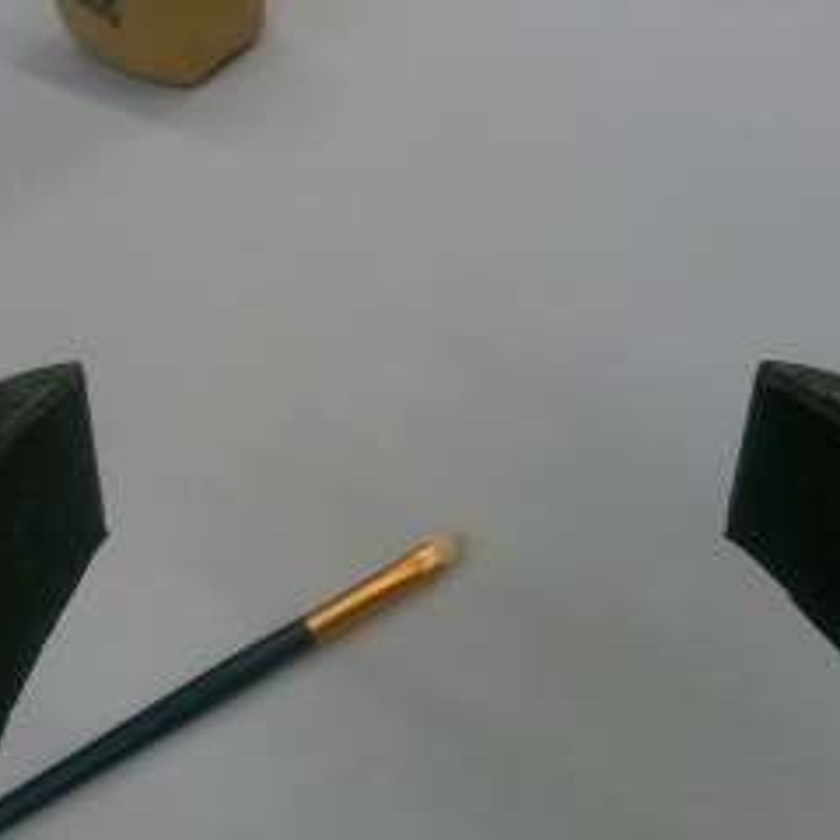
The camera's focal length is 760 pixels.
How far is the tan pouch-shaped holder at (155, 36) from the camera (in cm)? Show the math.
Actual span ≈ 6.9 cm
Opposite edges: (78, 43), (253, 43)
Span in pixels = 253 − 78 = 175 px
Distance from the camera = focal length × actual span / span in pixels = 760 × 6.9 / 175 = 30.0 cm
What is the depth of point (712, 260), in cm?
23.9
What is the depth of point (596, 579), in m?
0.184
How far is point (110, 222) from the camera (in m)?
0.261
